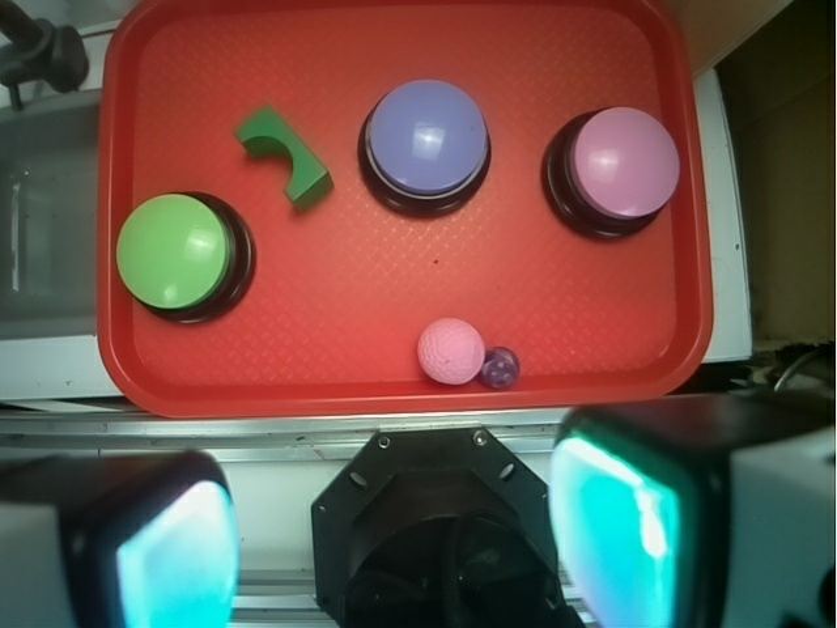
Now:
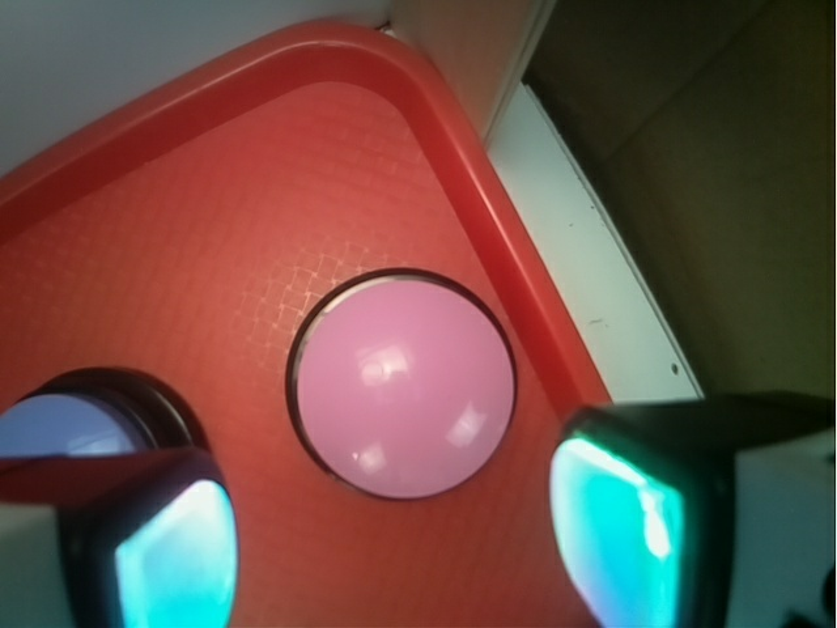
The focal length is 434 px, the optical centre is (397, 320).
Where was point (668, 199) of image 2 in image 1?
[766, 156]
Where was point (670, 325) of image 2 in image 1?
[740, 223]
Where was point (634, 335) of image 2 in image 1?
[721, 217]
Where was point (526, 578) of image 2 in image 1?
[618, 310]
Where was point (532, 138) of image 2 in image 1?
[709, 95]
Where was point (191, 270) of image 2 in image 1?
[511, 69]
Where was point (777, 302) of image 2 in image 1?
[802, 218]
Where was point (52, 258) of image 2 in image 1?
[433, 25]
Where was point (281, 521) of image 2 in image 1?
[507, 218]
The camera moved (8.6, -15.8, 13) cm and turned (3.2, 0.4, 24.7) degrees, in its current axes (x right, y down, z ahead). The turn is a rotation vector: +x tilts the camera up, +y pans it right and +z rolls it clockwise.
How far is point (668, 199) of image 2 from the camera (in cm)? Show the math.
Same point in image 1: (766, 156)
Lens distortion: too large to triangulate
Depth by eye ≈ 17.2 cm
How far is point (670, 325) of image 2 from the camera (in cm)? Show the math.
Same point in image 1: (740, 223)
Lens distortion: too large to triangulate
Depth by eye ≈ 18.2 cm
